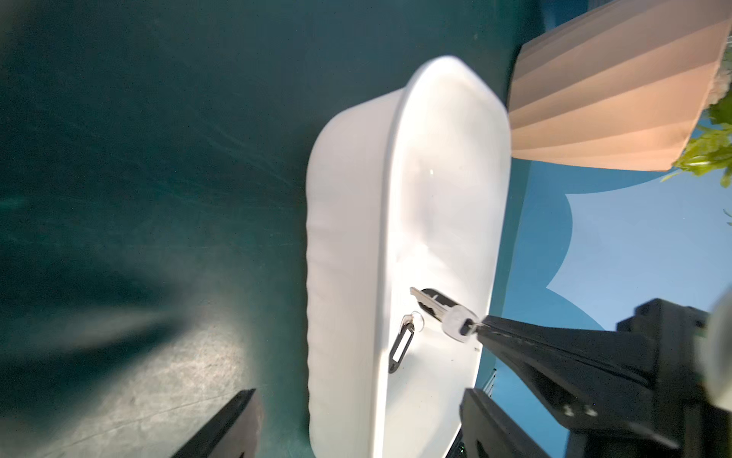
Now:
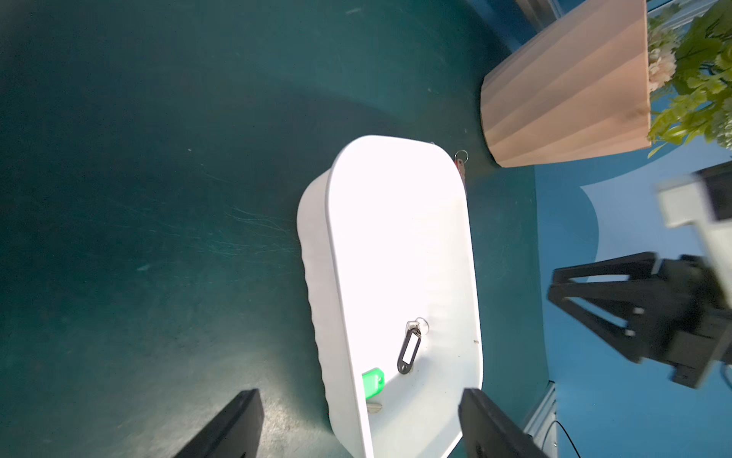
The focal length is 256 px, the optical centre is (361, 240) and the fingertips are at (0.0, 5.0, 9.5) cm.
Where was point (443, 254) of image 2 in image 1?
[464, 248]
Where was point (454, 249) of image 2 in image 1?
[479, 245]
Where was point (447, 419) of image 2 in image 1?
[431, 426]
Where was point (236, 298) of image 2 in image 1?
[202, 274]
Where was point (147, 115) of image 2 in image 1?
out of view
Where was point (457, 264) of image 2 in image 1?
[478, 263]
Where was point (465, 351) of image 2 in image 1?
[460, 356]
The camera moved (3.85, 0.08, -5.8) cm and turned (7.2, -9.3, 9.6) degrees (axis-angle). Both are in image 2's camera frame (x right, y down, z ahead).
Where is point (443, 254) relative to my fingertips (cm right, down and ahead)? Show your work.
Same point in image 1: (464, 248)
Lens distortion: small
Corrected for the turn = (464, 248) rotated by (-7.2, 9.3, -9.6) degrees = (520, 260)
Shift in x = 520 - 443 = 77 px
Pixels from centre = 520 - 361 = 159 px
Depth = (focal length · move right - pixels from centre · move ahead) / shift = (256 · 3.85 - 159 · (-5.8)) / 77 = (985.6 - (-922.2)) / 77 = 1907.8 / 77 = 24.8 cm
Right of the camera ≈ 8.0 cm
Down from the camera ≈ 1.2 cm
From the fingertips = (right, down, depth) - fingertips = (8.0, 1.2, 24.8) - (0.0, 5.0, 9.5) = (8.0, -3.8, 15.3) cm
Between the fingers? no
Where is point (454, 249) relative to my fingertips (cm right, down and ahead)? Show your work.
Same point in image 1: (479, 245)
Lens distortion: small
Corrected for the turn = (479, 245) rotated by (-7.2, 9.3, -9.6) degrees = (537, 254)
Shift in x = 537 - 454 = 83 px
Pixels from centre = 537 - 361 = 176 px
Depth = (focal length · move right - pixels from centre · move ahead) / shift = (256 · 3.85 - 176 · (-5.8)) / 83 = (985.6 - (-1020.8)) / 83 = 2006.4 / 83 = 24.2 cm
Right of the camera = (x - centre x) · depth / focal length = (454 - 361) · 24.2 / 256 = 8.8 cm
Down from the camera = (y - centre y) · depth / focal length = (249 - 240) · 24.2 / 256 = 0.9 cm
From the fingertips = (right, down, depth) - fingertips = (8.8, 0.9, 24.2) - (0.0, 5.0, 9.5) = (8.8, -4.1, 14.7) cm
Between the fingers? no
